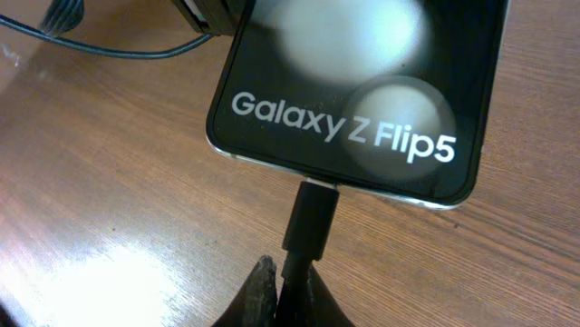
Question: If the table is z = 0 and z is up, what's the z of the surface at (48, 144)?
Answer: 0.0 inches

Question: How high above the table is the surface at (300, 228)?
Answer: 8.1 inches

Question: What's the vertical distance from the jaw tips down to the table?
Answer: 7.5 inches

